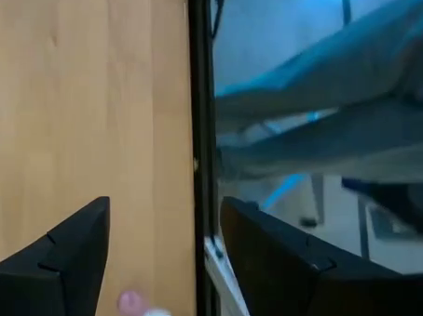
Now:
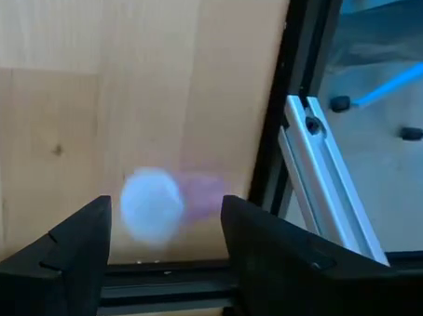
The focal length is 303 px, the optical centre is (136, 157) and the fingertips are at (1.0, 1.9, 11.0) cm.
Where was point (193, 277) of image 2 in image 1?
out of view
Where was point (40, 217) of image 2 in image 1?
out of view
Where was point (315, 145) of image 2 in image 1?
[223, 267]
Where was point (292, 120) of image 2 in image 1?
[209, 253]
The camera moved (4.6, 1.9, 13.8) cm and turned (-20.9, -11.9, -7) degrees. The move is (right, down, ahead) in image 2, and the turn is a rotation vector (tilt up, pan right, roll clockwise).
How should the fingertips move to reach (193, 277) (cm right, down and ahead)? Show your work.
In image 1: out of view, so can't triangulate
Depth by eye ≈ 18.1 cm
Right of the camera = (x - centre x) × depth / focal length = (193 - 136) × 18.1 / 303 = 3.4 cm
Down from the camera = (y - centre y) × depth / focal length = (277 - 157) × 18.1 / 303 = 7.2 cm
Offset = (right, down, depth) - fingertips = (3.4, 7.2, 18.1) - (1.0, 1.9, 11.0) = (2.4, 5.3, 7.1) cm
If I closed now, would that point be between the fingertips? no
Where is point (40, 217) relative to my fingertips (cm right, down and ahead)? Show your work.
In image 1: out of view, so can't triangulate
Depth by eye ≈ 16.5 cm
Right of the camera = (x - centre x) × depth / focal length = (40 - 136) × 16.5 / 303 = -5.2 cm
Down from the camera = (y - centre y) × depth / focal length = (217 - 157) × 16.5 / 303 = 3.3 cm
Offset = (right, down, depth) - fingertips = (-5.2, 3.3, 16.5) - (1.0, 1.9, 11.0) = (-6.2, 1.4, 5.5) cm
If I closed now, would that point be between the fingertips? no
